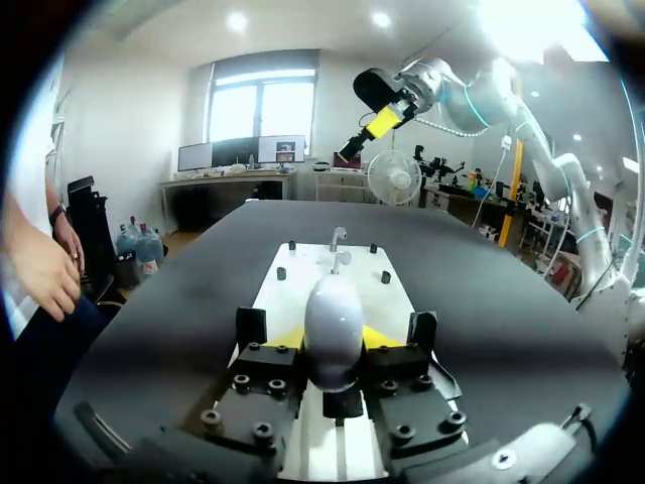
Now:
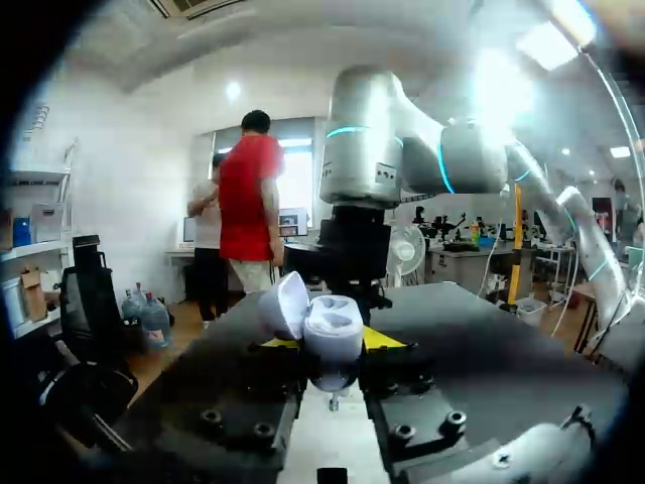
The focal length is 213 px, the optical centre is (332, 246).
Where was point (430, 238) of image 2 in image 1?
[427, 177]
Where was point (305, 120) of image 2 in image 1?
[310, 52]
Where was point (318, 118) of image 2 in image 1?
[324, 50]
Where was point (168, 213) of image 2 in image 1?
[163, 145]
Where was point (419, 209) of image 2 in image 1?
[419, 148]
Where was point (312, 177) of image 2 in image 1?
[313, 107]
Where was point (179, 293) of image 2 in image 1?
[174, 223]
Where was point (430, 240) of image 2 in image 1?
[427, 178]
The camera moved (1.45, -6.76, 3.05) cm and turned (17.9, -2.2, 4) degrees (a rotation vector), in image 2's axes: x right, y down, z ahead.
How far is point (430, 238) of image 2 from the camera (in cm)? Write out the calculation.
In image 1: (427, 177)
Lens distortion: too large to triangulate
Depth ≈ 171.7 cm
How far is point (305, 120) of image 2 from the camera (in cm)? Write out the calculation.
In image 1: (310, 52)
Lens distortion: too large to triangulate
Depth ≈ 270.3 cm
